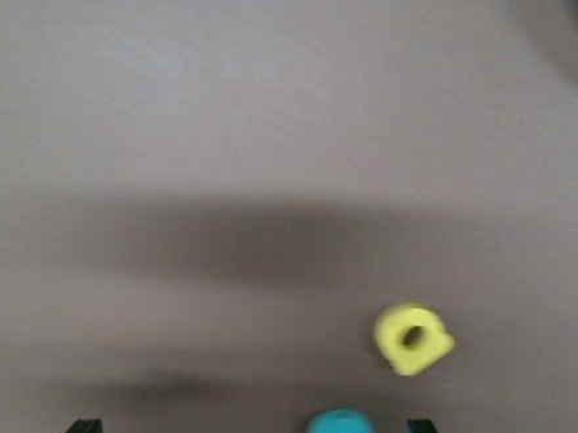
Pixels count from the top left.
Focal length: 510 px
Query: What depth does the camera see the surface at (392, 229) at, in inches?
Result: Approx. 8.0 in.
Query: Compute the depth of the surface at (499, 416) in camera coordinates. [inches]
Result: Approx. 8.5 in.
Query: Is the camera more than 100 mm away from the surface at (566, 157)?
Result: Yes.
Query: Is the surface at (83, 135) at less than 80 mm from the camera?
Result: No.
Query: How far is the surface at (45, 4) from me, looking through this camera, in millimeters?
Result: Approx. 182 mm.
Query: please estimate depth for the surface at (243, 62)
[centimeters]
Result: Approx. 19.0 cm.
